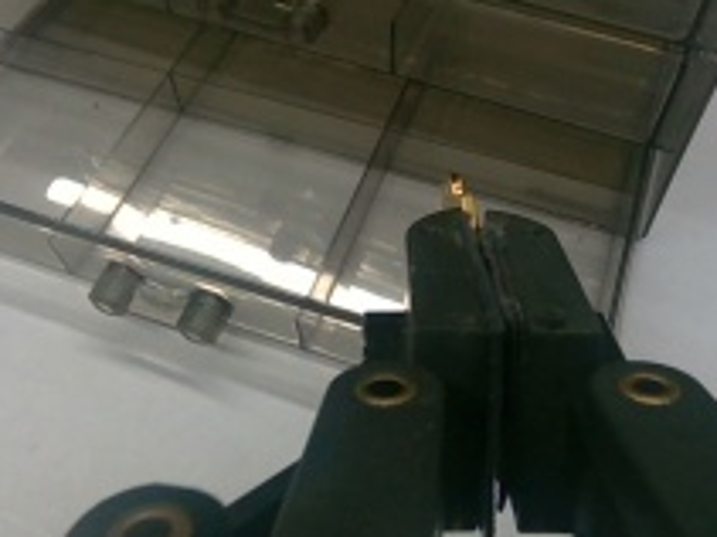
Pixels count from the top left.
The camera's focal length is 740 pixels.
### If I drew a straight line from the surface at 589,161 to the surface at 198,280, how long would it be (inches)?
5.0

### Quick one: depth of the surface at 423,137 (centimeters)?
23.8

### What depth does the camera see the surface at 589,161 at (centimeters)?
23.0

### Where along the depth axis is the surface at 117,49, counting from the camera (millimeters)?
266

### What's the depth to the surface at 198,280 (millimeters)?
182

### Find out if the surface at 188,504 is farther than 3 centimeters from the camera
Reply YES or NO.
YES

